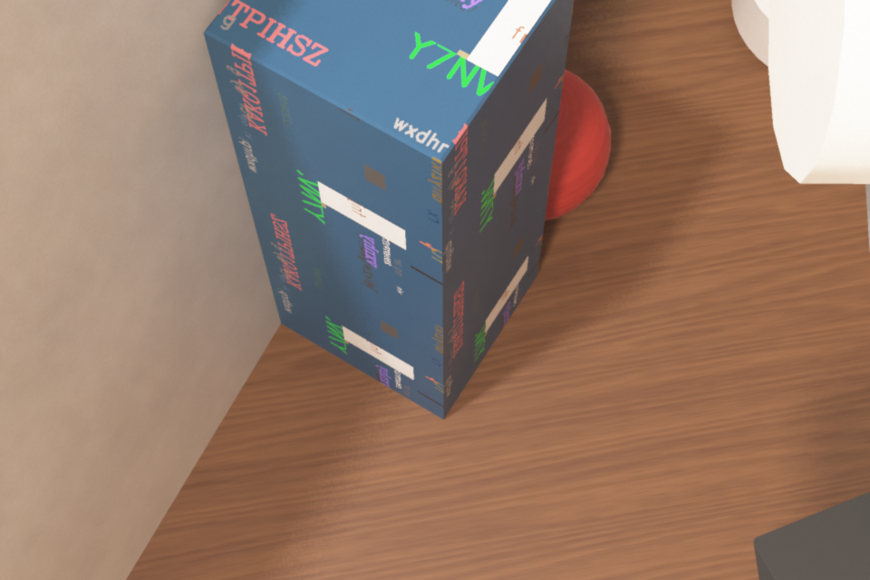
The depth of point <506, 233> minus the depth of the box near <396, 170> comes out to 94 millimetres.
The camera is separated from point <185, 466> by 551 millimetres.
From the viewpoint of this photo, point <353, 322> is 529 millimetres away.
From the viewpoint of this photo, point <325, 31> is 395 millimetres away.
